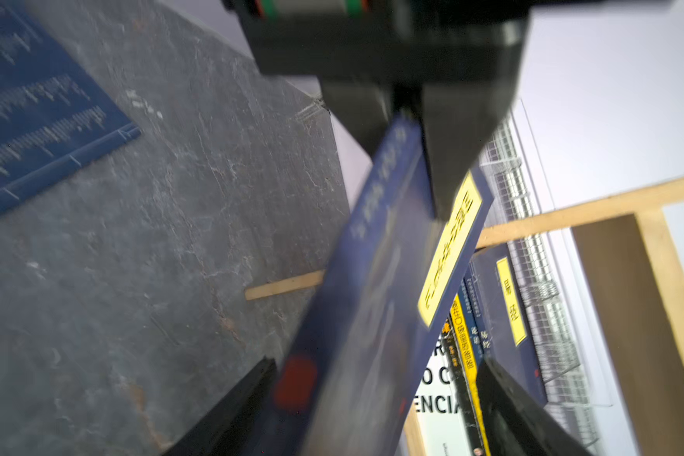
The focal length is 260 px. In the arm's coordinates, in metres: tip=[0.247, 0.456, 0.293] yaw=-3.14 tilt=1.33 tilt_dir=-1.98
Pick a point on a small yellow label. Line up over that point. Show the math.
Small yellow label: at (503, 266)
Where the gripper would land: (78, 405)
Gap right in the picture ≈ 0.232 m
Gap up in the picture ≈ 0.132 m
Picture right, in the arm's axes = (cos(yaw), sin(yaw)) = (cos(-3.14), sin(-3.14)) = (-1.000, -0.002)
Picture up, in the arm's axes = (-sin(yaw), cos(yaw)) = (0.002, -1.000)
Move = gap right * picture right + gap up * picture up = 0.232 * (-1.000, -0.002) + 0.132 * (0.002, -1.000) = (-0.232, -0.132) m
New position = tip + move = (0.247, 0.456) + (-0.232, -0.132) = (0.015, 0.324) m
Length of the move = sqrt((-0.232)^2 + (-0.132)^2) = 0.267 m
Lined up already (within 0.02 m)? 0.267 >= 0.02, so no
